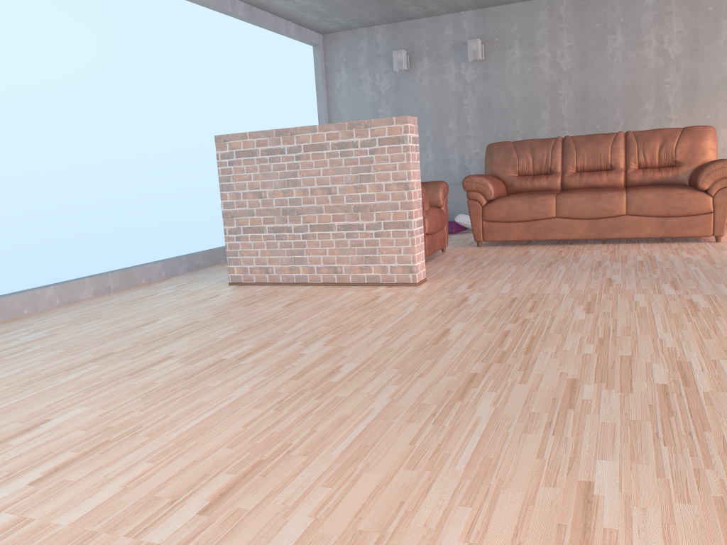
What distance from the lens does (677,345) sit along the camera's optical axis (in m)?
2.39

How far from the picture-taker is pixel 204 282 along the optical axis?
187 inches

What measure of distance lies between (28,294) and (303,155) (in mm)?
1936

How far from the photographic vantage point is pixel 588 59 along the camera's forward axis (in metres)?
6.72

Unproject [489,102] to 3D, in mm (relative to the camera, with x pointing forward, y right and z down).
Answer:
(7179, 1437, -1939)

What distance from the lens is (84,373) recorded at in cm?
254

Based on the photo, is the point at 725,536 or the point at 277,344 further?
the point at 277,344

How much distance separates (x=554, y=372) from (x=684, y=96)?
546cm

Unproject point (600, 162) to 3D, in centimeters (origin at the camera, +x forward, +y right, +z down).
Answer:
(588, 221, -103)

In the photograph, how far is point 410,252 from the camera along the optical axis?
3.97 m

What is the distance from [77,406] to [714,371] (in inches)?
84.0

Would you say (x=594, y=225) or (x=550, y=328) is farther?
(x=594, y=225)

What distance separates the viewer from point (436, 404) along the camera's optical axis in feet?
6.37

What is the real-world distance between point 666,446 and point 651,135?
4905 mm

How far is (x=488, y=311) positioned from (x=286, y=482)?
185cm

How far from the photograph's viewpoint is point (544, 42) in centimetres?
685

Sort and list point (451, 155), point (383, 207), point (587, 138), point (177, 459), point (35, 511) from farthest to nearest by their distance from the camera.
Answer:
point (451, 155)
point (587, 138)
point (383, 207)
point (177, 459)
point (35, 511)

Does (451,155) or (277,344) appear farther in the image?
(451,155)

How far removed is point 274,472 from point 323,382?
26.7 inches

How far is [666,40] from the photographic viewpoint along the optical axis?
642 cm

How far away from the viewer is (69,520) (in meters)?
1.40

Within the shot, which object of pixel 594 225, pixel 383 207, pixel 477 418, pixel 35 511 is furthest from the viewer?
pixel 594 225

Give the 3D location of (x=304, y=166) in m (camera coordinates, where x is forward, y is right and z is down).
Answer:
(4.15, -0.39, -0.70)
